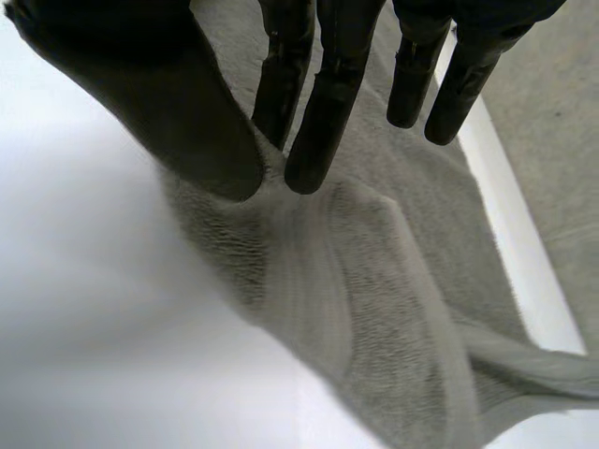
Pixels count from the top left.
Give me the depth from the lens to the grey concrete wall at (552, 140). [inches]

25.1

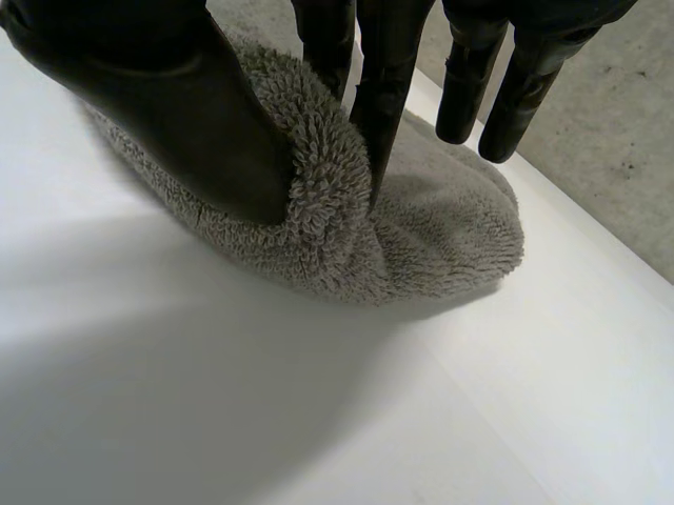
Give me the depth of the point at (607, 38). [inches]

21.5

